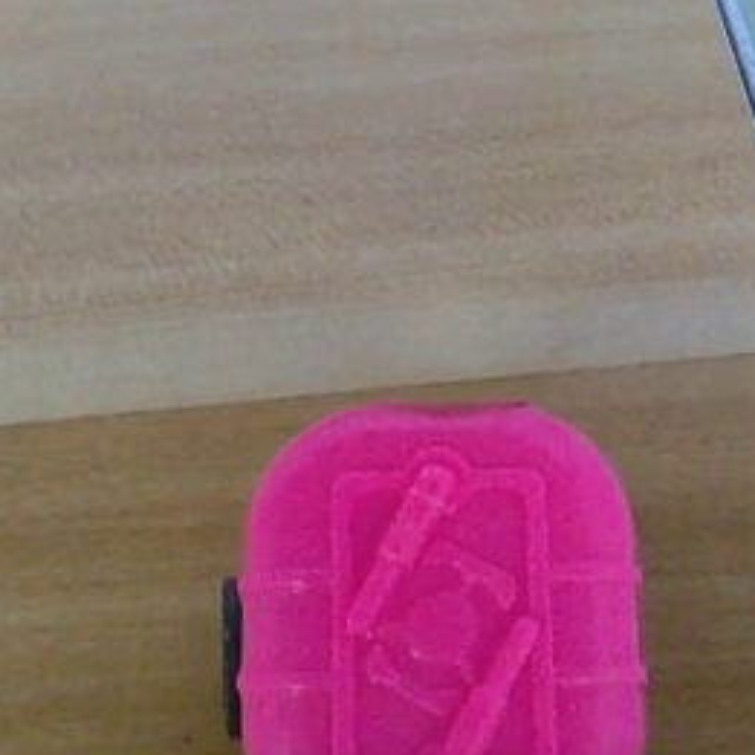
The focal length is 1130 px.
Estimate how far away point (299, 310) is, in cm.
12.5
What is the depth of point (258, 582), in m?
0.07
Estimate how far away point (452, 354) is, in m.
0.12
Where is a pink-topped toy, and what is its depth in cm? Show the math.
Position in the image: (444, 672)
Edges: (244, 639), (637, 639)
Size in pixels = 637 − 244 = 393 px
Physical size ≈ 2.5 cm
Distance from the camera = focal length × physical size / size in pixels = 1130 × 2.5 / 393 = 7.2 cm
